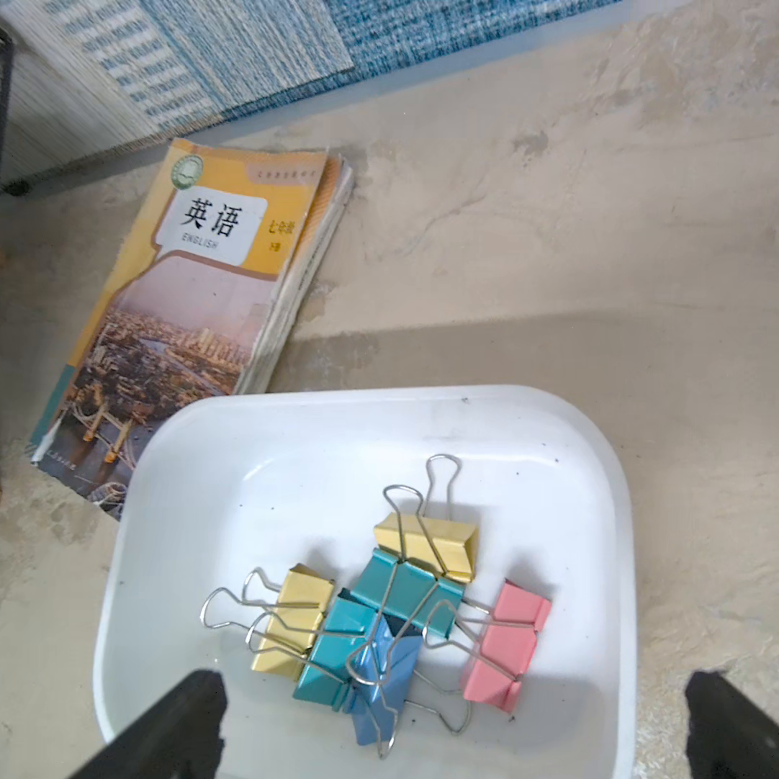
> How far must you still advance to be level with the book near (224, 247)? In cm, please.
30.5 centimeters
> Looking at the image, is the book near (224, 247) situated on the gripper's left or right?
left
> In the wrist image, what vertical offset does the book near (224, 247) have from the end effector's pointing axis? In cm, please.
4.0 centimeters up
